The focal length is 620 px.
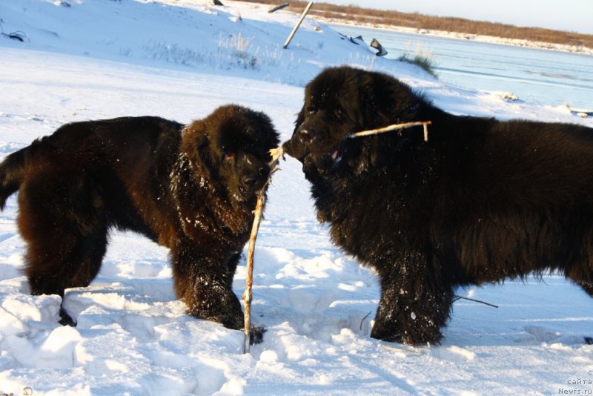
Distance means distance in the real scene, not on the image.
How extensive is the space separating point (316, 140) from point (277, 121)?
575 centimetres

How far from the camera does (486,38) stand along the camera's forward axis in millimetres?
56375

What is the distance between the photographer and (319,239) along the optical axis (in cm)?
591

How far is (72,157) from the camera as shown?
4070 millimetres

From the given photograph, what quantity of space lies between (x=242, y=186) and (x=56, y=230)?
122 cm

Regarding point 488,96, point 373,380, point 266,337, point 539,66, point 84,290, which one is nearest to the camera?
point 373,380

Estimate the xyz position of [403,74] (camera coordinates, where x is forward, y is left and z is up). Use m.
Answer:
(21.39, -3.68, 4.24)

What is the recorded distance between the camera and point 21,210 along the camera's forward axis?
13.1 ft

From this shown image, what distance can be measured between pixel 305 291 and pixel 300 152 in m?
1.30

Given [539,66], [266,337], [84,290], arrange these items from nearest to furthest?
1. [266,337]
2. [84,290]
3. [539,66]

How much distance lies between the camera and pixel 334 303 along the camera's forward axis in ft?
15.0

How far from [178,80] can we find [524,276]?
9049 mm

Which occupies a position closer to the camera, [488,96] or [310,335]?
[310,335]

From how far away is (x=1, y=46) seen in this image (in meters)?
11.6

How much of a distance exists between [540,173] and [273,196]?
3.65 m

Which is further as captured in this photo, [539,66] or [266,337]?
[539,66]

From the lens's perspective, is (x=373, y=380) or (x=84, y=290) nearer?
(x=373, y=380)

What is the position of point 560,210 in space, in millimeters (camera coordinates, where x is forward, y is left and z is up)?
(3625, -1537, -71)

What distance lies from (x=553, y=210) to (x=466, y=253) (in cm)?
56

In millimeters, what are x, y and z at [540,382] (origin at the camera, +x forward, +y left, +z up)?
(3230, -1262, -955)

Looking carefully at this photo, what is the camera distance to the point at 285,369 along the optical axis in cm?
304

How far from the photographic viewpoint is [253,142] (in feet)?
12.9

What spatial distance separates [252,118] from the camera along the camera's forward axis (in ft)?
13.2
